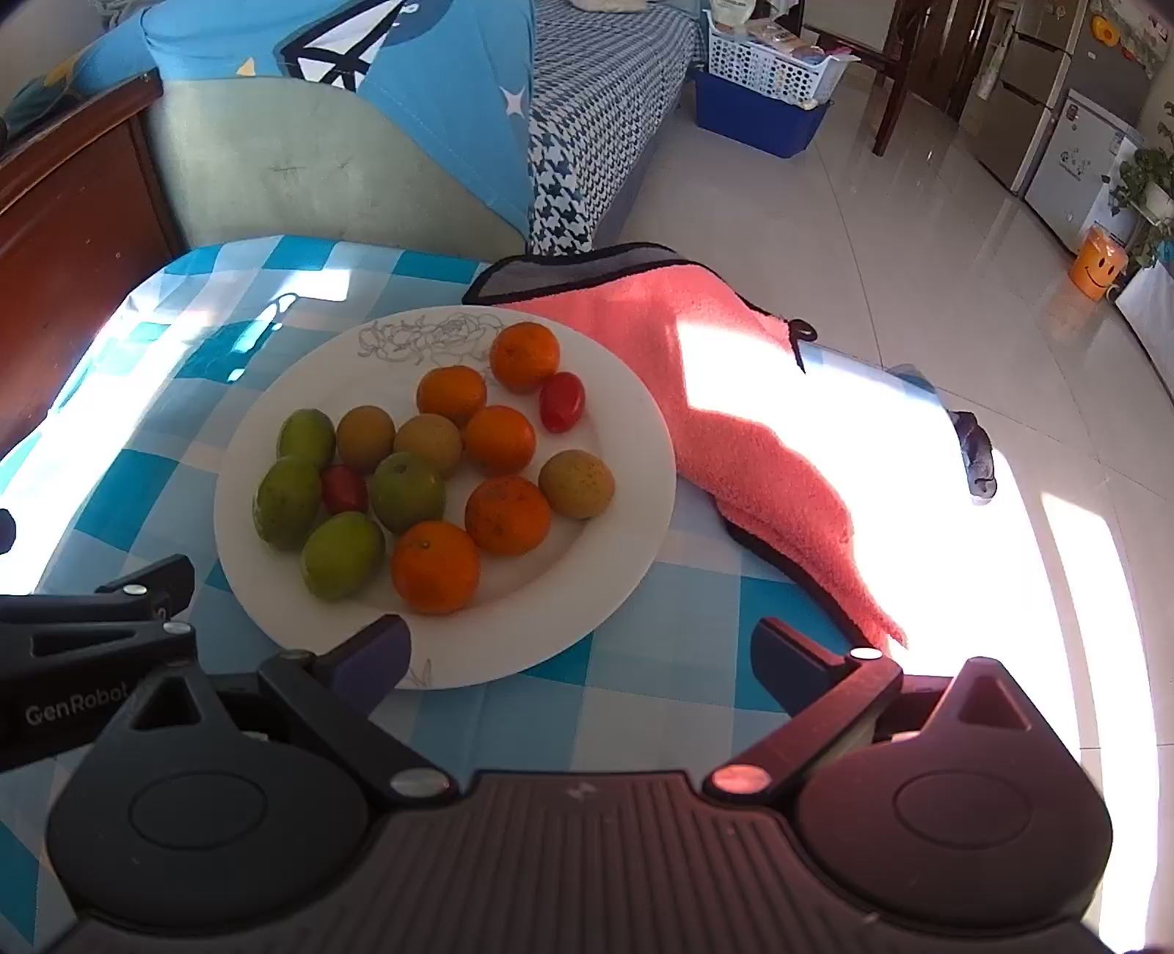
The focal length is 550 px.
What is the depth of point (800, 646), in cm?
10.3
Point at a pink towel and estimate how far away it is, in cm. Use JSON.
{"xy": [764, 488], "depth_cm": 21.1}
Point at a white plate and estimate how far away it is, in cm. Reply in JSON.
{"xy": [536, 604], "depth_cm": 19.3}
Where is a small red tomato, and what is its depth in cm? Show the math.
Position in the image: (560, 402)
Edges: (539, 402), (584, 402)
Size in the image = 584 - 539 = 45 px
True size ≈ 2.0 cm
Depth = focal length * true size / size in the image = 550 * 2.0 / 45 = 24.4 cm
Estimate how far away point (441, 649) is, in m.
0.178
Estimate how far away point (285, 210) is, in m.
0.329
